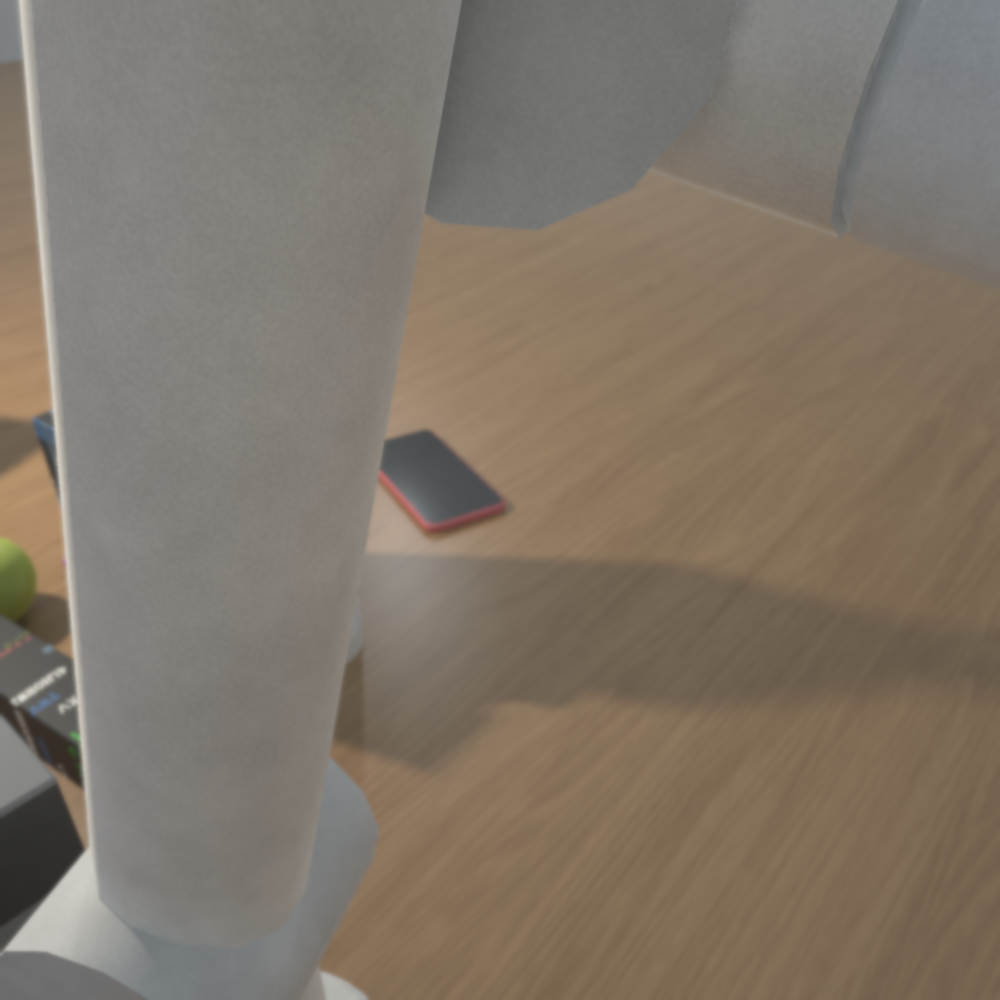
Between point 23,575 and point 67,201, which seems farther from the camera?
point 23,575

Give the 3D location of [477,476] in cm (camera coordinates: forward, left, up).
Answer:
(78.2, 1.9, 2.0)

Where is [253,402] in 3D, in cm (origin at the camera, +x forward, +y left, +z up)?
(14.5, 3.8, 1.5)

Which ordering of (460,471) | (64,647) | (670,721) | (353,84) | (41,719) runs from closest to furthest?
(353,84) → (41,719) → (670,721) → (64,647) → (460,471)

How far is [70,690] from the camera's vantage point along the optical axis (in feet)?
1.73

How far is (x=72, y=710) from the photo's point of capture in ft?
1.68

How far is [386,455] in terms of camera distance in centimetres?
81.5

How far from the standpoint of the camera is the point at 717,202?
149.7 centimetres

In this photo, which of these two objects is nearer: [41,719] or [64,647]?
[41,719]

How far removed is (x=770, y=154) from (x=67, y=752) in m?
0.49

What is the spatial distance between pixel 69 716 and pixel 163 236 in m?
0.45

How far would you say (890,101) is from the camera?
0.427 feet

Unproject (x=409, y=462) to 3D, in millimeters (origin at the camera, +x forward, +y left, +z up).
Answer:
(804, 78, 32)

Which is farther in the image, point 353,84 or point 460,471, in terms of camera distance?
point 460,471

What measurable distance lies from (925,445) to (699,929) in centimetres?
54.1

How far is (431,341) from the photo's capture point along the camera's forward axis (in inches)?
41.14

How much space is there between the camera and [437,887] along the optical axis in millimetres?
466

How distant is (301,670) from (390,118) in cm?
11.2

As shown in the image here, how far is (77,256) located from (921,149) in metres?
0.12

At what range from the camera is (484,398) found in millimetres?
923

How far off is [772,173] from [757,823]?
0.42 metres

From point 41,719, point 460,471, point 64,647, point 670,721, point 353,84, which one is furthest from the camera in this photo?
point 460,471

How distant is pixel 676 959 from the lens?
43.2cm
